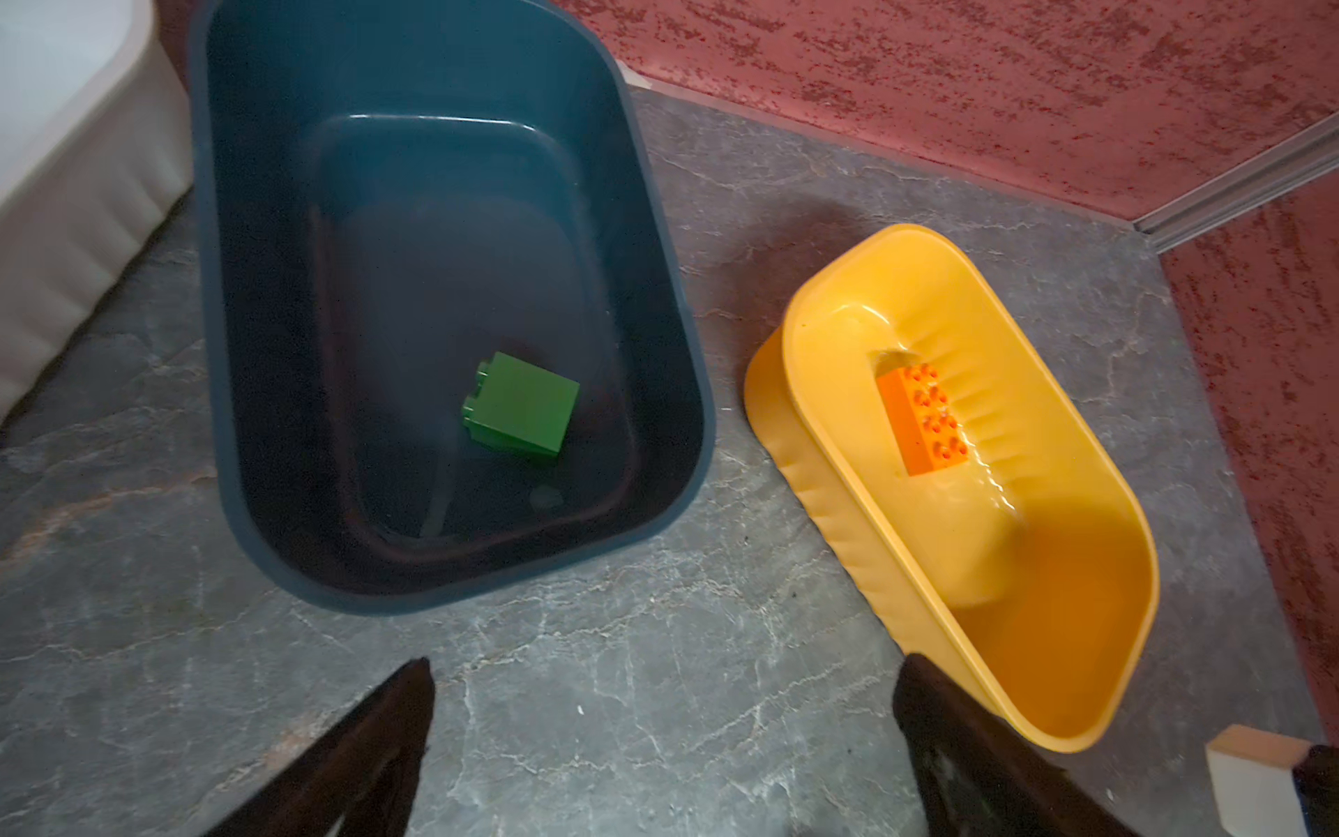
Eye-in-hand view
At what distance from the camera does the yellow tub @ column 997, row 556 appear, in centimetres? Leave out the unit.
31.1
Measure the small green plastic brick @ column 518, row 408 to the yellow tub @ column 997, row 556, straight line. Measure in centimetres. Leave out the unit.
31.6
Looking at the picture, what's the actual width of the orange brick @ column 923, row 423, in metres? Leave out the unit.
0.037
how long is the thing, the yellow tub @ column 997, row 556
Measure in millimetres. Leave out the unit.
243
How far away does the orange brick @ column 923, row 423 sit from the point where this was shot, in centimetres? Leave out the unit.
29.3
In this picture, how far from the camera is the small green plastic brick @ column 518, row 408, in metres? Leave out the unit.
0.202
